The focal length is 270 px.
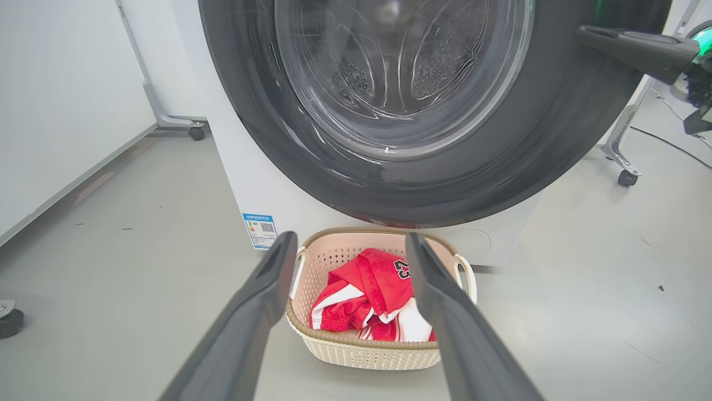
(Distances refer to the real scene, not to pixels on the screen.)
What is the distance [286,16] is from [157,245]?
0.670 metres

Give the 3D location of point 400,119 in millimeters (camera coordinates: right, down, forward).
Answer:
(71, -158, 455)

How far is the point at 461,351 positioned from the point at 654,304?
33.38 inches

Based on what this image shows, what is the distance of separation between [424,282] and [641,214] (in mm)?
1160

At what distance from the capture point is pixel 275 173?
1.711 feet

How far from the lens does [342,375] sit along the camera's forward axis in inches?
18.81

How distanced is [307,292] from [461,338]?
18.34 inches

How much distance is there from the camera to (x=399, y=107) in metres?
0.450

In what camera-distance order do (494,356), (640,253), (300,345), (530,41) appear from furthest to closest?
(640,253) → (300,345) → (530,41) → (494,356)

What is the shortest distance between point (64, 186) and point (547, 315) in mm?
1345

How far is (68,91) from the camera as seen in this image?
0.772 meters

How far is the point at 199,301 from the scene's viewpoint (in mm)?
595

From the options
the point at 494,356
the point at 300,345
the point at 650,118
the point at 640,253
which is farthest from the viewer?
the point at 650,118

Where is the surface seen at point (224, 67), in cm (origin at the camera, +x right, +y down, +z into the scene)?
(-19.3, -21.3, 39.0)

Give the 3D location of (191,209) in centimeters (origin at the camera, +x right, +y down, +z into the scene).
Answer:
(-51.9, -1.4, 84.5)

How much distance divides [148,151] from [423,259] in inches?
56.85

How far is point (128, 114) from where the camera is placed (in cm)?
99.3

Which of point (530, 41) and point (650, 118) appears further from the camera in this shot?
point (650, 118)

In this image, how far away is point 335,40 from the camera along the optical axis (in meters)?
0.406

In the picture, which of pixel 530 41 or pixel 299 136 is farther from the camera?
pixel 299 136

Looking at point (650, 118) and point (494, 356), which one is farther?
point (650, 118)

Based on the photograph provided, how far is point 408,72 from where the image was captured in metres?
0.419

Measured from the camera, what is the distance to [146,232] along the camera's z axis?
0.765 meters
